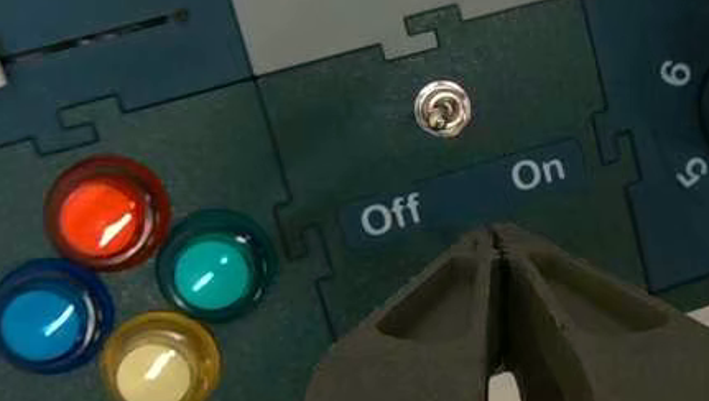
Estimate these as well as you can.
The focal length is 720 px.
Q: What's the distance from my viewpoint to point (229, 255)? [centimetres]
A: 20.6
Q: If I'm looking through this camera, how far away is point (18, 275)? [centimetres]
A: 21.0
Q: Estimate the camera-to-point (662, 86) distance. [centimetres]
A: 20.7
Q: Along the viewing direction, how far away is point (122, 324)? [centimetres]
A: 21.5
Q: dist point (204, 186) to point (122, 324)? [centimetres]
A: 4.5
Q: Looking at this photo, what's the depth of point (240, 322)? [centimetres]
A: 21.8
